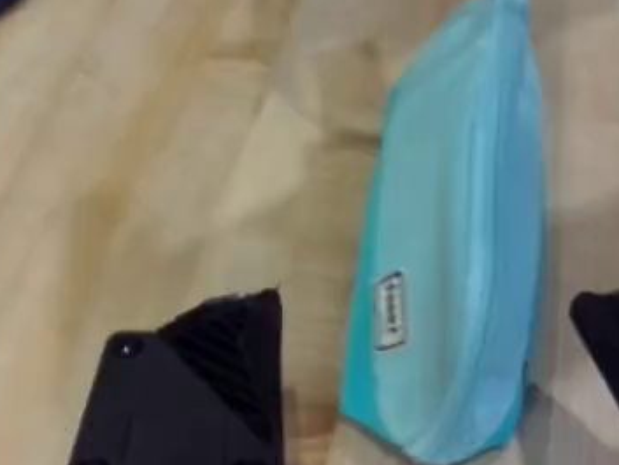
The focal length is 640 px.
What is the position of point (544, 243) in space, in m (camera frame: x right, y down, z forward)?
(0.121, 0.006, 0.334)

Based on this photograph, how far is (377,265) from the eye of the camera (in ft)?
0.95

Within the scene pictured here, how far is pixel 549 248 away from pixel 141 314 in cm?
21.3

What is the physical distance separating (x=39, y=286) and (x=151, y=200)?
7.8cm

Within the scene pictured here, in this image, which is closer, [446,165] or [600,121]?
[446,165]

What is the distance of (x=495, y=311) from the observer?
23.0 cm

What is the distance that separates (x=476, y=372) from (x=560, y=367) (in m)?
0.09

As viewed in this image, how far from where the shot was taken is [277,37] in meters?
0.43

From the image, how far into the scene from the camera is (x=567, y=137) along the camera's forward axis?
0.37m

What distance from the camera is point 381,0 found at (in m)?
0.44

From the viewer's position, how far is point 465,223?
0.25m

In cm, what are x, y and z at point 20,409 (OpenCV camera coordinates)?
(-14.3, 8.7, 30.7)

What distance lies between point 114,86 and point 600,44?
1.007 feet

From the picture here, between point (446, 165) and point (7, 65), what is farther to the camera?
point (7, 65)

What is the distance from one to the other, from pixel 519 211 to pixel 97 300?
216 millimetres

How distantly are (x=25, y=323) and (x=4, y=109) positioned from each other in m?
0.16

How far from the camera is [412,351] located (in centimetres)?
25.9

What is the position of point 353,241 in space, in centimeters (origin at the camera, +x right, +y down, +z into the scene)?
(2.3, 0.5, 34.2)

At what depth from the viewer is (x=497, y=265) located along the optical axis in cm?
23.7

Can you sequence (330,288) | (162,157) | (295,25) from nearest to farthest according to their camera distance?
(330,288)
(162,157)
(295,25)

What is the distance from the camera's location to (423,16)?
430 mm

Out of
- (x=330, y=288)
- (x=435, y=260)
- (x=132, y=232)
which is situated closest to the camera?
(x=435, y=260)
